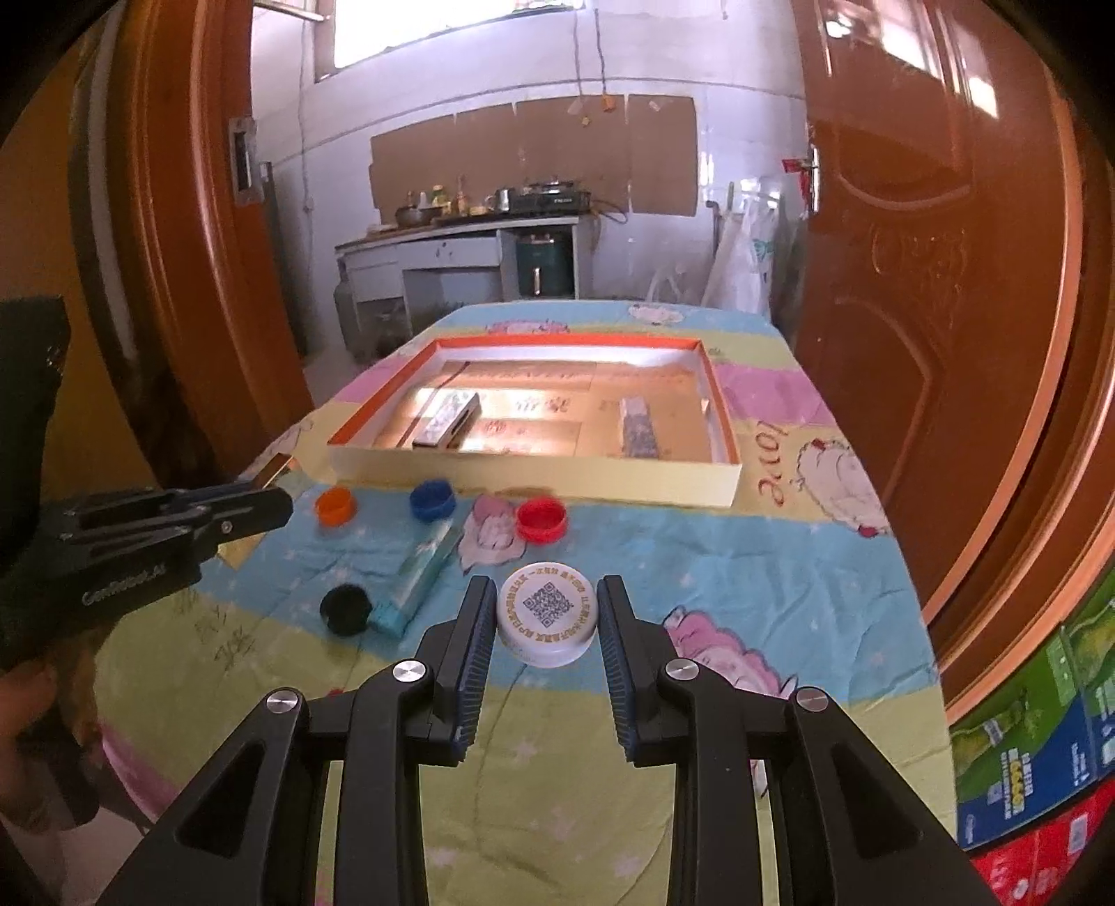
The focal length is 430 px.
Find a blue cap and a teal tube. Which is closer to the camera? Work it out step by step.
Blue cap: pixel (433, 500), depth ≈ 28.1 cm
Teal tube: pixel (419, 579), depth ≈ 22.3 cm
Depths: 22.3 < 28.1
Closer to the camera: teal tube
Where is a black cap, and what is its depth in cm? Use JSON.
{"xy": [345, 608], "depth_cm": 20.8}
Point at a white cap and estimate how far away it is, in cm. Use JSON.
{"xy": [546, 614], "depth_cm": 11.4}
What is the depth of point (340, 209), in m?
2.083
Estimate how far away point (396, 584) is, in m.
0.220
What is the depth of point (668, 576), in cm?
22.3
